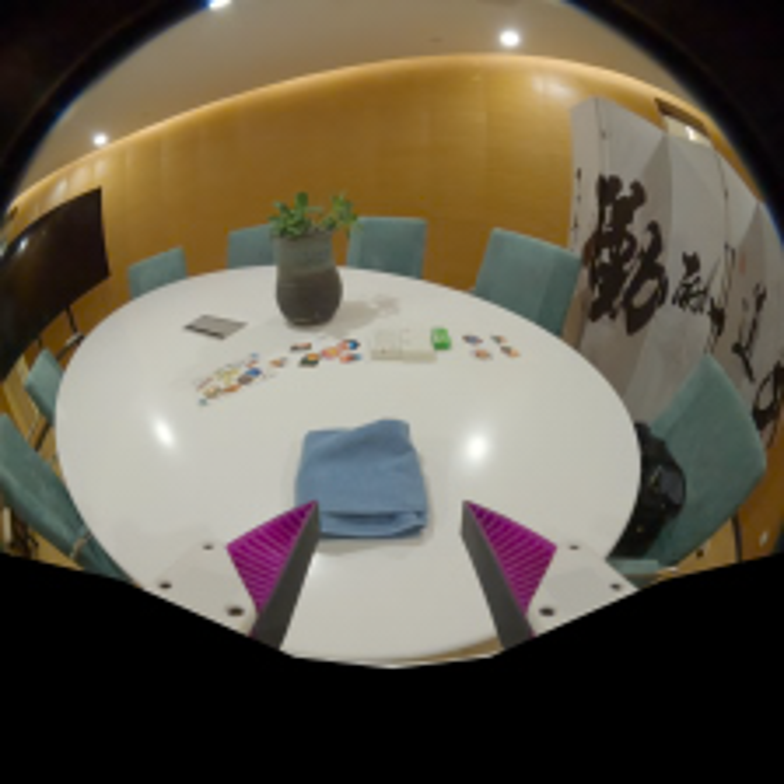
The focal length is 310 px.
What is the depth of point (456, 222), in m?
2.369
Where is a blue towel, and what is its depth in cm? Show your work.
Location: (365, 484)
Opposite edges: (296, 493), (417, 474)
Size in pixels = sqrt((417 - 296)^2 + (493 - 474)^2) = 122 px
True size: about 17.5 cm
Depth = focal length * true size / size in pixels = 310 * 17.5 / 122 = 44.5 cm
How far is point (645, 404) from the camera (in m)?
1.248
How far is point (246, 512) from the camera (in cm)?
40.2
